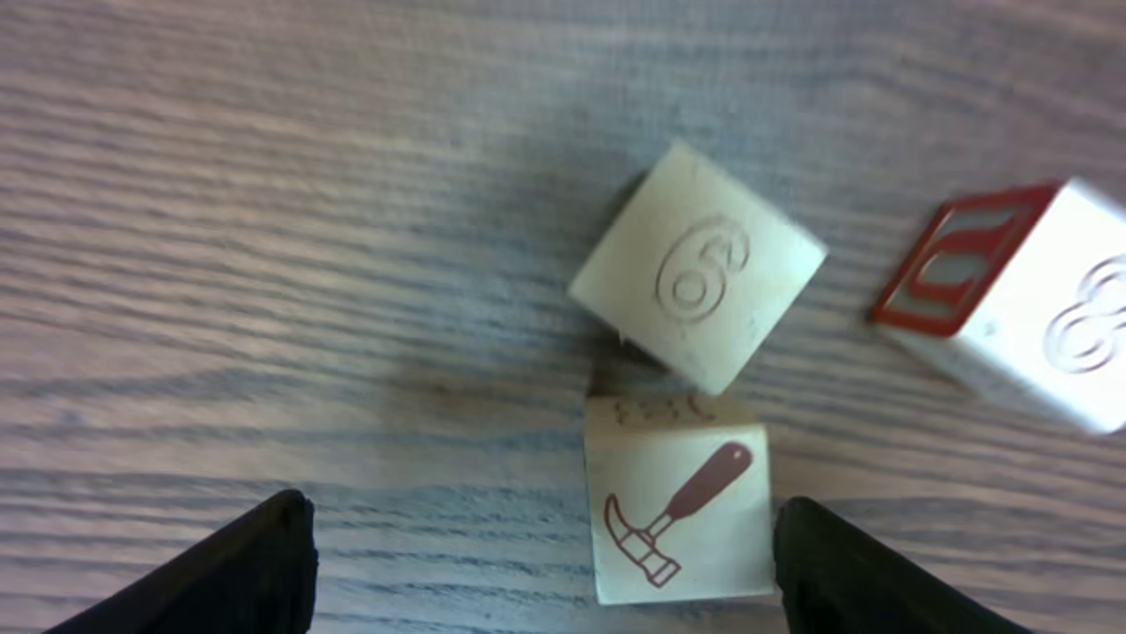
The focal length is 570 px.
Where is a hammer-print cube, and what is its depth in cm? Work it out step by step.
Position in the image: (678, 465)
Edges: (673, 397), (685, 600)
Size in pixels = sqrt((685 - 673)^2 + (600 - 397)^2) = 203 px
Actual size ≈ 3.6 cm
Distance from the camera = focal length * actual size / size in pixels = 570 * 3.6 / 203 = 10.1 cm
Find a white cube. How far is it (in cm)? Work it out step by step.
Position in the image: (697, 272)
Edges: (622, 215), (773, 326)
Size in pixels = sqrt((773 - 622)^2 + (326 - 215)^2) = 187 px
Actual size ≈ 2.9 cm
Distance from the camera = focal length * actual size / size in pixels = 570 * 2.9 / 187 = 8.8 cm
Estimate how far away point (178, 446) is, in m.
0.129
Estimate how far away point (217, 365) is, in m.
0.126
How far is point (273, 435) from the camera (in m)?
0.127
